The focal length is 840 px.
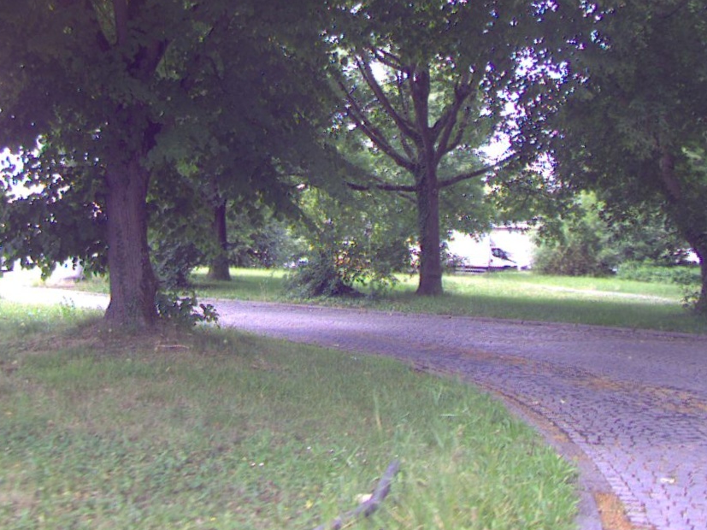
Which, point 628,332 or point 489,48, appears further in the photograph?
point 628,332

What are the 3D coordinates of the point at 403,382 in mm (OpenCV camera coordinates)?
(434, 1070, 8319)

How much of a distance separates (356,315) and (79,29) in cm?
885

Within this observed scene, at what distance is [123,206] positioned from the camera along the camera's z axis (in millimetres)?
10102

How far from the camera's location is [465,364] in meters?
10.5

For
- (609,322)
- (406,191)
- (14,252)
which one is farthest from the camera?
(406,191)

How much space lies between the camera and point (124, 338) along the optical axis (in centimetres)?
914

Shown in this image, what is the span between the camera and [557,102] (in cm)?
1499

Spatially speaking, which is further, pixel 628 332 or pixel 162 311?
pixel 628 332

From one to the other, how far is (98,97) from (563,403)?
574 centimetres

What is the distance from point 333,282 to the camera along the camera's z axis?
71.9 ft

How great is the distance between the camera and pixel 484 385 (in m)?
8.28

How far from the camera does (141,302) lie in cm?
1018

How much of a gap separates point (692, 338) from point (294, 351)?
6.50 metres

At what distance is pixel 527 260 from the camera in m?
58.8

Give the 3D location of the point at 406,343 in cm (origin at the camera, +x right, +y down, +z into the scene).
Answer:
(68, 105, 1236)

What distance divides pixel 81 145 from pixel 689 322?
10.5 metres

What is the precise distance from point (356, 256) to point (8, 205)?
1295cm

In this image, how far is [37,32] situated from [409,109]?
57.8 ft

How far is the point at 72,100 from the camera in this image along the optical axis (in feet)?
31.5

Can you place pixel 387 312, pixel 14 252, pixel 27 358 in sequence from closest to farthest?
pixel 27 358
pixel 14 252
pixel 387 312

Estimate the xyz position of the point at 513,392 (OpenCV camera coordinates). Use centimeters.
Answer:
(149, 118, 870)
